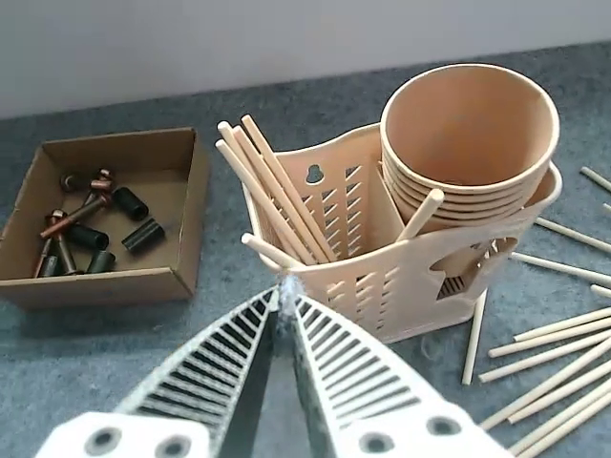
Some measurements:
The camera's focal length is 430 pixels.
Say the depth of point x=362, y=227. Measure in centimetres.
Roughly 29.3 cm
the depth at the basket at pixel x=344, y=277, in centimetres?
Roughly 20.0 cm
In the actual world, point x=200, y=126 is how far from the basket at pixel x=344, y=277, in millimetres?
Roughly 330 mm
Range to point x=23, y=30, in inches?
Roughly 16.9 in
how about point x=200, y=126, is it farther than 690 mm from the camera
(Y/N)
N
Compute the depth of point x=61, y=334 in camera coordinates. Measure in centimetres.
Roughly 35.5 cm
